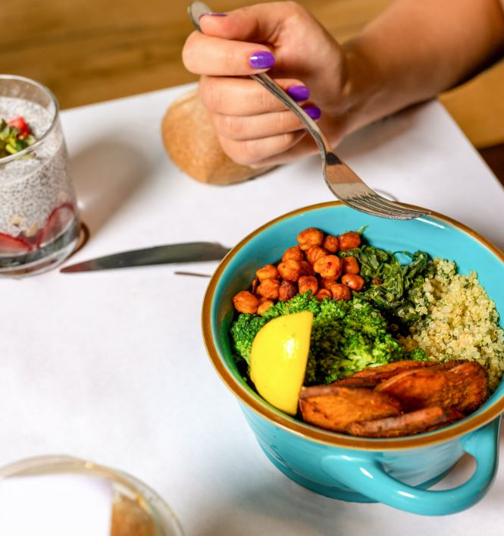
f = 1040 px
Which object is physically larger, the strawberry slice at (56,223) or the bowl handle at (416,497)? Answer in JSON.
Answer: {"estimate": "bowl handle"}
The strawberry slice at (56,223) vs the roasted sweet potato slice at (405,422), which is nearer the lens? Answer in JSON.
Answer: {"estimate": "roasted sweet potato slice"}
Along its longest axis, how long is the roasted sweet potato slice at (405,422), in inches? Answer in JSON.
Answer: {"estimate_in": 2.1}
